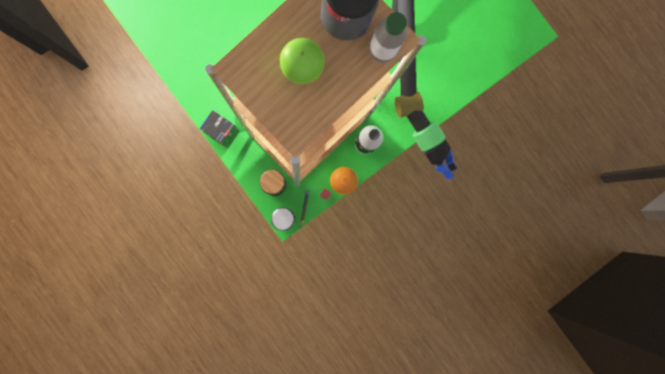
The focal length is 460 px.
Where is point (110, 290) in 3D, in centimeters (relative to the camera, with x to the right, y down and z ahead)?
(-110.3, 51.4, 227.2)

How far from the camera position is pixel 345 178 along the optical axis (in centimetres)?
138.8

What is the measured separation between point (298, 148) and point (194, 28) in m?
0.902

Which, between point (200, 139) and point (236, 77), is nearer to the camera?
point (236, 77)

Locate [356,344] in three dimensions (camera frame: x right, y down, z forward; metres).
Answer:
(0.122, 0.797, 2.344)

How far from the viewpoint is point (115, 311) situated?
226.8cm

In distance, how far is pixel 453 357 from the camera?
2376mm

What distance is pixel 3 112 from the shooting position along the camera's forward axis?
89.80 inches

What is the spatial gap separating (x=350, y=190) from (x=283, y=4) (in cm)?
71.4

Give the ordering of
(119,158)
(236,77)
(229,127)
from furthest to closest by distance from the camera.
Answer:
(119,158), (229,127), (236,77)

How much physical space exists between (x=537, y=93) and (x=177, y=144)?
1.897 meters

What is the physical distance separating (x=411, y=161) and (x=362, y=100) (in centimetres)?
144.7

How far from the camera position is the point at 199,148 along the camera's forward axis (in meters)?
2.341

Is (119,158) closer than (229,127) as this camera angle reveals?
No

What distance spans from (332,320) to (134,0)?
167.0cm

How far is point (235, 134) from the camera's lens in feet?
4.651

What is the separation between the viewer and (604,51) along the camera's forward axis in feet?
8.271

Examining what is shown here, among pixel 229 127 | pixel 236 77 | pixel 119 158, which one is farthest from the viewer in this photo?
pixel 119 158

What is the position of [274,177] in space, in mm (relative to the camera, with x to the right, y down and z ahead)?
(-166, -27, 1315)

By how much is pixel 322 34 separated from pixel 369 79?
11.0 centimetres

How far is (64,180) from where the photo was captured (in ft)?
7.494

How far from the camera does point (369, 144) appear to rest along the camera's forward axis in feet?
4.384
